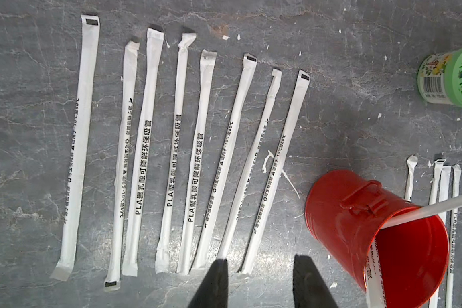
Nudging the green-lidded jar so it sits nearer the image's vertical centre line means moving it which way, left or right?

left

In the camera image, if the gripper moves a little to the left, is it moving away from or toward the green-lidded jar?

away from

